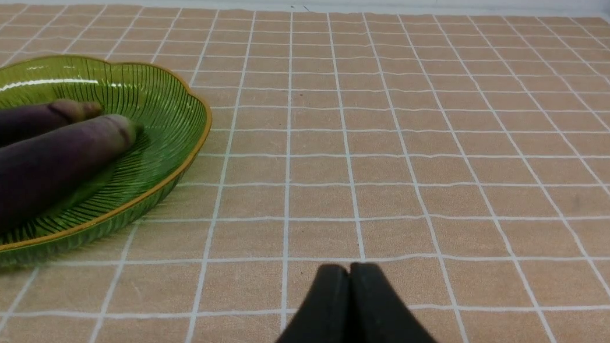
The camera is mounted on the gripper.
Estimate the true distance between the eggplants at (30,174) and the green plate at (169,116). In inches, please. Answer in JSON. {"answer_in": 5}
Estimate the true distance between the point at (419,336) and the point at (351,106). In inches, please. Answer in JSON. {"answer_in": 17}
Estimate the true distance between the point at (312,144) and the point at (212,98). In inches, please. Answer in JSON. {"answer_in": 5}
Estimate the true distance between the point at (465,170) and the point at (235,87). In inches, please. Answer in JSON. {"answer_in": 9}
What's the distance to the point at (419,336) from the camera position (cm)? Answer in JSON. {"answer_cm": 8}
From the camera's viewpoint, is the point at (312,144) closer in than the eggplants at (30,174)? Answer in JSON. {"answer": false}
